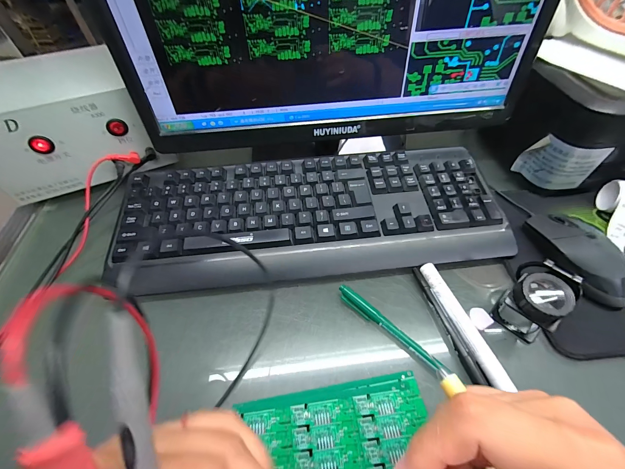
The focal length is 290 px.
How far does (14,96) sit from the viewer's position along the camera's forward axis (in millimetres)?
387

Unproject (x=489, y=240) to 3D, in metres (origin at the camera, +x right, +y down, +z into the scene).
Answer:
(0.194, 0.006, 0.315)

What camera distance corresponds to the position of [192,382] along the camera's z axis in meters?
0.248

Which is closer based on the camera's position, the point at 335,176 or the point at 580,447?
the point at 580,447

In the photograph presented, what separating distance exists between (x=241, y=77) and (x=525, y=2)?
1.574 feet

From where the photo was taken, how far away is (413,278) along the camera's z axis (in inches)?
12.02

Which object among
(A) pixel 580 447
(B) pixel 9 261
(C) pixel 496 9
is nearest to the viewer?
(A) pixel 580 447

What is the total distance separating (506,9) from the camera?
0.284 meters

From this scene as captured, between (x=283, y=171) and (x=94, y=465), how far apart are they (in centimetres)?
30.6

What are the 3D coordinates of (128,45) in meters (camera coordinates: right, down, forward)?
(-0.177, -0.182, 0.276)

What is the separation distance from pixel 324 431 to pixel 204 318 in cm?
15.7

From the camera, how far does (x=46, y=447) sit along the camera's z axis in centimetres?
8.5

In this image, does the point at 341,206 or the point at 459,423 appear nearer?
the point at 459,423

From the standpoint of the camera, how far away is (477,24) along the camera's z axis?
0.290m

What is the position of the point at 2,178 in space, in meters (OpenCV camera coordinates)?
(-0.363, -0.065, 0.336)

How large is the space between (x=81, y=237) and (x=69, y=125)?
0.129m

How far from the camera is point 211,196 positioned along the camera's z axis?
337 millimetres

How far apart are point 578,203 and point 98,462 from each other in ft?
1.668

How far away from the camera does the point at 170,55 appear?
0.939 ft

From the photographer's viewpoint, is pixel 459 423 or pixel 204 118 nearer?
pixel 459 423

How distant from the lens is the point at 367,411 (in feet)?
0.637

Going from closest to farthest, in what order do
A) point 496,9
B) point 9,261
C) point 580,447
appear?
point 580,447, point 496,9, point 9,261
